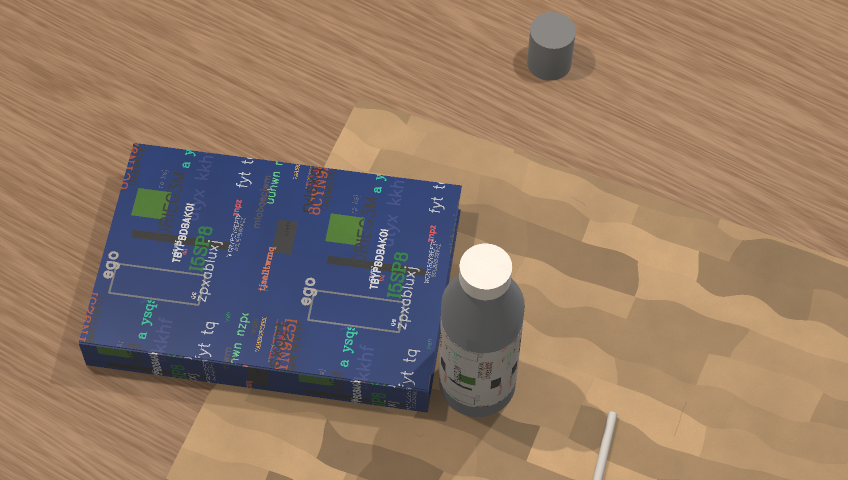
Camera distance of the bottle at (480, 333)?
It's about 1.050 m away.
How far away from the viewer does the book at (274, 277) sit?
It's roughly 1.158 m from the lens.
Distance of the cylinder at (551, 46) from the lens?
Depth: 1.247 m.
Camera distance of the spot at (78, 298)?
It's about 1.187 m away.
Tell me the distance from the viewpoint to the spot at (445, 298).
Roughly 1.061 m from the viewpoint.
